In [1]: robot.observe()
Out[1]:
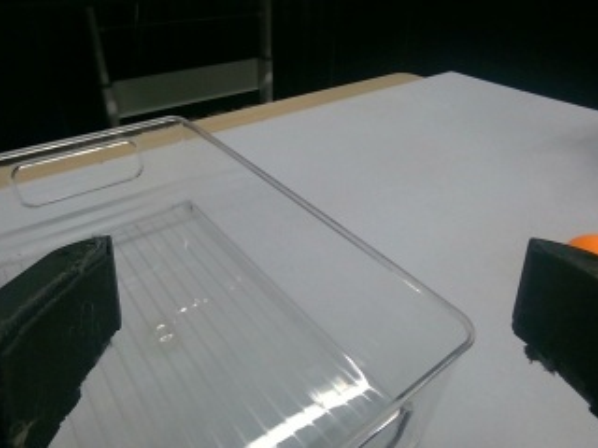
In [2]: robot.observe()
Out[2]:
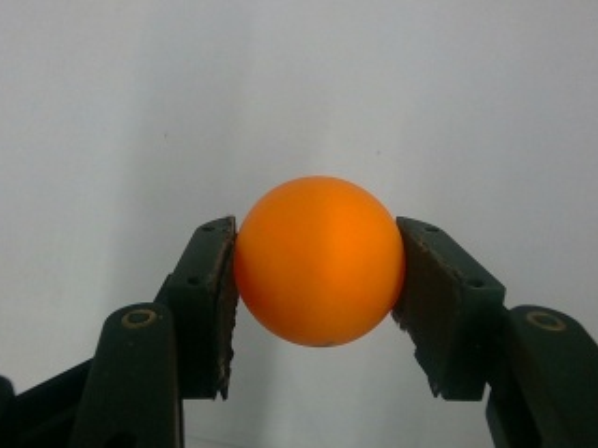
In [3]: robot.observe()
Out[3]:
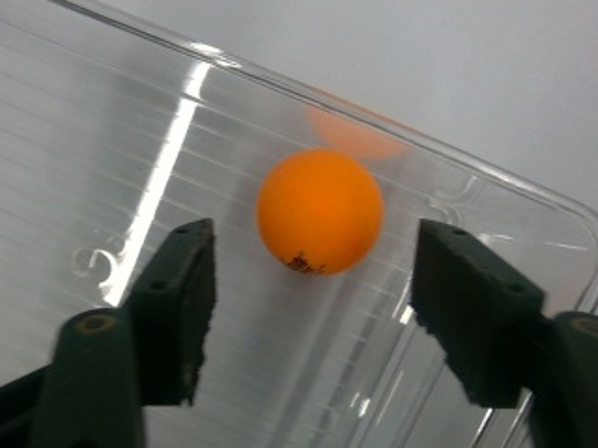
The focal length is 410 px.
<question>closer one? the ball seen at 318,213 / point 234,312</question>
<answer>The ball seen at 318,213.</answer>
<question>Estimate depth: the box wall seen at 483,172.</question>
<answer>Around 158 millimetres.</answer>
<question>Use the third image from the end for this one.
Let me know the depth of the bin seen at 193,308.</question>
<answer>Around 257 millimetres.</answer>
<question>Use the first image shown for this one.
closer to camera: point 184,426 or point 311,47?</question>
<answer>Point 184,426.</answer>
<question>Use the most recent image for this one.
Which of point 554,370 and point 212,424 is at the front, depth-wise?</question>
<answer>Point 554,370.</answer>
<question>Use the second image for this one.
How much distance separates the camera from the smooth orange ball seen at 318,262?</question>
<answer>Around 74 millimetres.</answer>
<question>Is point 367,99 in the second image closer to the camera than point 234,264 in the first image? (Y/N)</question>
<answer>Y.</answer>
